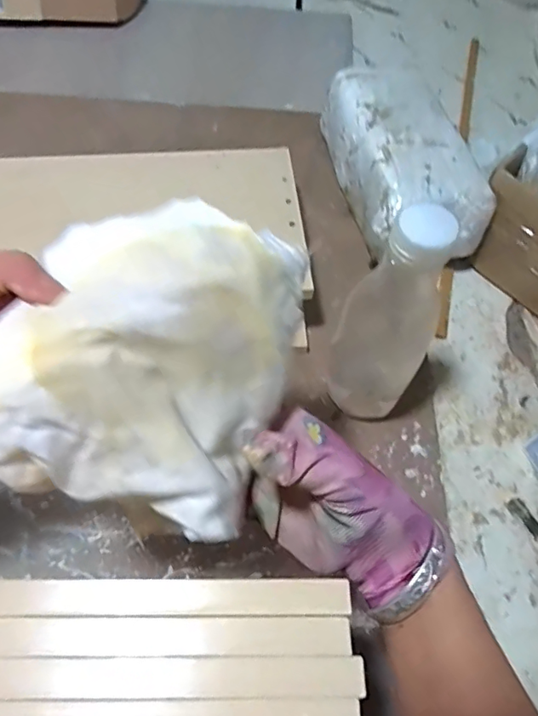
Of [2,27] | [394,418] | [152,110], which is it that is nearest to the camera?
[394,418]

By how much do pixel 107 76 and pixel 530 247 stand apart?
687 mm

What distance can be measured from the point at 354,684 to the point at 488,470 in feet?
1.07

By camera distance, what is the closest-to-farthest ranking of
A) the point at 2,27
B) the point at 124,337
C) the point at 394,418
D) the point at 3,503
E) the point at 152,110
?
the point at 124,337 → the point at 3,503 → the point at 394,418 → the point at 152,110 → the point at 2,27

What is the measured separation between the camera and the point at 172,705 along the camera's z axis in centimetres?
21.1

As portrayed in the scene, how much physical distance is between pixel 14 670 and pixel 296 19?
37.54 inches

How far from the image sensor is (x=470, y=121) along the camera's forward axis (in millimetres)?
770

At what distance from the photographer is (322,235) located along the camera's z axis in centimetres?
61.8

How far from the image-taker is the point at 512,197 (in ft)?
1.75

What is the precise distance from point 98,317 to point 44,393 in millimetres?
38

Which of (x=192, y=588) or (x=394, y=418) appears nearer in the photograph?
(x=192, y=588)

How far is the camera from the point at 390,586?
27.1 centimetres

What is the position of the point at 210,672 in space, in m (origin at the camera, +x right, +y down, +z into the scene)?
(-0.025, 0.133, 0.218)

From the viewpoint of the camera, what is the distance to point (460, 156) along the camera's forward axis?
545mm

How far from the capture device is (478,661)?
247 millimetres

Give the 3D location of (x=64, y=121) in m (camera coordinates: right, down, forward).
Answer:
(-0.281, -0.326, 0.708)

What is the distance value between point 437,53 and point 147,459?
0.89 metres

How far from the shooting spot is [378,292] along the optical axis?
1.243 ft

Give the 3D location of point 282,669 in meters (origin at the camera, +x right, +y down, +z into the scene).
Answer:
(0.006, 0.133, 0.220)

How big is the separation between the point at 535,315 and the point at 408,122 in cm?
25.9

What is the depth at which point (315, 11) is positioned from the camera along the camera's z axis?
2.899 ft

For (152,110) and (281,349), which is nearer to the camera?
(281,349)

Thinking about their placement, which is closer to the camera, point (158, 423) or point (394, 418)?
point (158, 423)
